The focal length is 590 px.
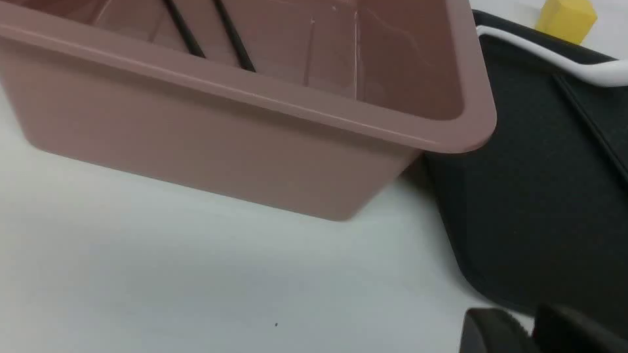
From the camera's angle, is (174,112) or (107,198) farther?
(107,198)

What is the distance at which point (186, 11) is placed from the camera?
0.412m

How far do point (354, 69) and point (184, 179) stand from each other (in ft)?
0.592

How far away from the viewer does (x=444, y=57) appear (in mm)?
299

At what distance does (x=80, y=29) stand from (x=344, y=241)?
0.159 m

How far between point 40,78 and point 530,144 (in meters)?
0.311

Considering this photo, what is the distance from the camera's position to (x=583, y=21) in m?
0.536

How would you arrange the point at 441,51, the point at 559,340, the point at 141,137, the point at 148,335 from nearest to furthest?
the point at 559,340 → the point at 148,335 → the point at 141,137 → the point at 441,51

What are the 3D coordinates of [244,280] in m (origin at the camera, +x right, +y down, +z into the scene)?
(-0.032, 0.047, 0.266)

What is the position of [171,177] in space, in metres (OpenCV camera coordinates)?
(-0.070, 0.000, 0.289)

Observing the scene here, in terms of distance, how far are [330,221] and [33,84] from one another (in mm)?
153

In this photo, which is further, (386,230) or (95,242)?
(386,230)

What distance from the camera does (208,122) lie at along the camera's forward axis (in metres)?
0.247

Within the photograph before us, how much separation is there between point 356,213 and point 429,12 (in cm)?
12.3

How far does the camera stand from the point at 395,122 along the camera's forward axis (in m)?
0.229

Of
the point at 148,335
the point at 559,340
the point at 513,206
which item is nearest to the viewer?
the point at 559,340

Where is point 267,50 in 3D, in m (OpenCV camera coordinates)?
(-0.032, -0.086, 0.408)

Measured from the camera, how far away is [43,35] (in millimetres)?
203

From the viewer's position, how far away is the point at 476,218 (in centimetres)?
33.7

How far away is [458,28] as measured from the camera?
308mm

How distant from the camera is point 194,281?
258mm

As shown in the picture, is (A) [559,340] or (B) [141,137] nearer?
(A) [559,340]

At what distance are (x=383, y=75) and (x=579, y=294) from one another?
0.169m
